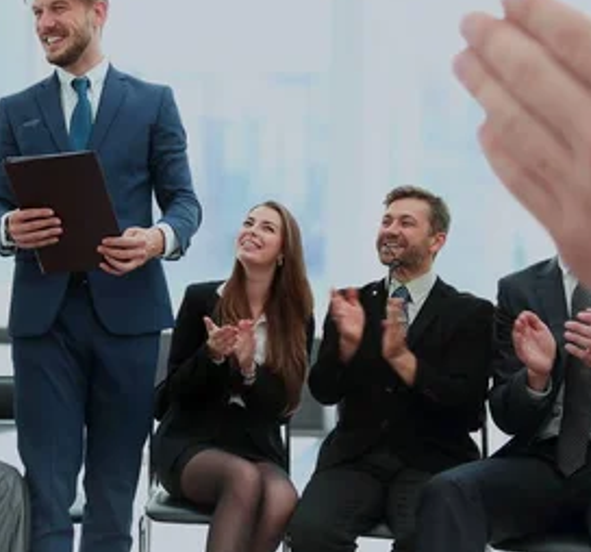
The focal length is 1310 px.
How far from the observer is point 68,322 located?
3.32 m

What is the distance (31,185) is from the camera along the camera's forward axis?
10.2 feet

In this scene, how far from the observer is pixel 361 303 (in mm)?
3671

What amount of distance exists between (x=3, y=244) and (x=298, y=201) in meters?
4.44

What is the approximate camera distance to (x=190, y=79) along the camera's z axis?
7.56 metres

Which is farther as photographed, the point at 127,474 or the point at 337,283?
the point at 337,283

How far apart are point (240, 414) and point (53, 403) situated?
55cm

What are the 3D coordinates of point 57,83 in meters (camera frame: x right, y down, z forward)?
(-0.63, -0.50, 3.45)

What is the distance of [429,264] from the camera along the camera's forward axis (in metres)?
3.64

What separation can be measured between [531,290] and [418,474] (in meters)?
0.56

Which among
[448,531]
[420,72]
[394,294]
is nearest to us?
[448,531]

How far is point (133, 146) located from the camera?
11.3 ft

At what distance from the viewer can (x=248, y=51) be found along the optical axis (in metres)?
7.64

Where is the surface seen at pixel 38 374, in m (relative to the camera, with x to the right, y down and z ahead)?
(-0.65, 0.25, 3.29)

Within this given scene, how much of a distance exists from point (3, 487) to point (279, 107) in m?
4.79

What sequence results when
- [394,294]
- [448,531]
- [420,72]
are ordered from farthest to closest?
[420,72] → [394,294] → [448,531]

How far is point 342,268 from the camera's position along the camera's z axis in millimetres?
7550

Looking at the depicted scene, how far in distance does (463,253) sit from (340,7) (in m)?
1.56

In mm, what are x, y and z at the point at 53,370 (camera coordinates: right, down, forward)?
(-611, 238, 3279)

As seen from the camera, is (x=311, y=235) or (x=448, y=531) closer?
(x=448, y=531)

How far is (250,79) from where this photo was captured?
7653mm

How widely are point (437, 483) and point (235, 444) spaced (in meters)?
0.67
